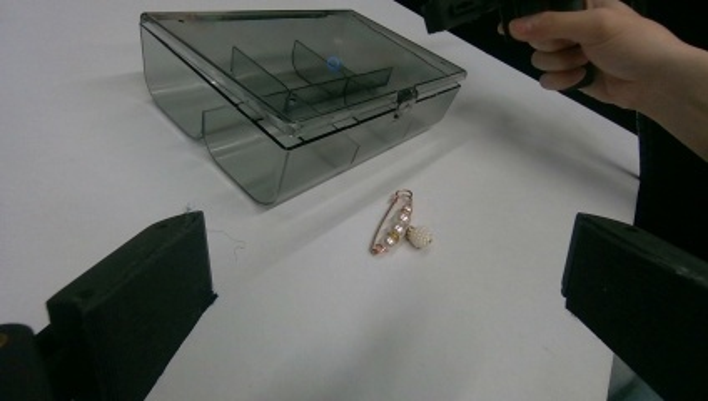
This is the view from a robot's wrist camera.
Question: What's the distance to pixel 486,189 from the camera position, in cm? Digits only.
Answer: 26.7

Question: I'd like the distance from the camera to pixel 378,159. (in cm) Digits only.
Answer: 25.2

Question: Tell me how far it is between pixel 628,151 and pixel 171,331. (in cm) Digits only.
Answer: 52.5

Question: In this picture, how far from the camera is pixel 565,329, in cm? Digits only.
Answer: 19.2

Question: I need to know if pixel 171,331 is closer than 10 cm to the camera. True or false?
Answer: True

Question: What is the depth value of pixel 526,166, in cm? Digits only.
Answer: 31.7

